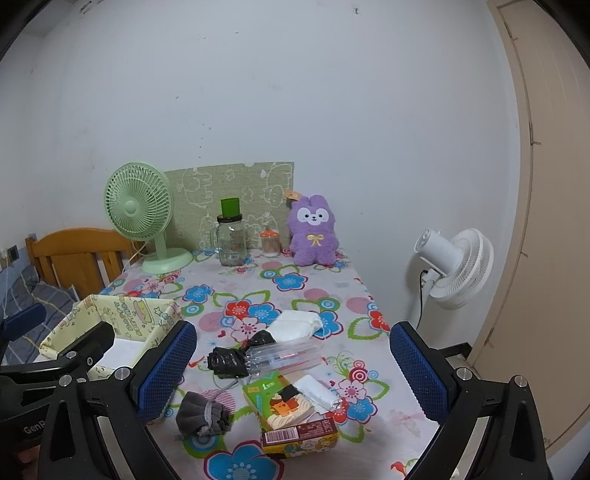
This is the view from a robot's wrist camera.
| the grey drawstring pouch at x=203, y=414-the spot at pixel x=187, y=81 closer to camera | grey drawstring pouch at x=203, y=414 |
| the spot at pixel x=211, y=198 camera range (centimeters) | 73 |
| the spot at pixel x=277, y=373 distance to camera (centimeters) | 26 |
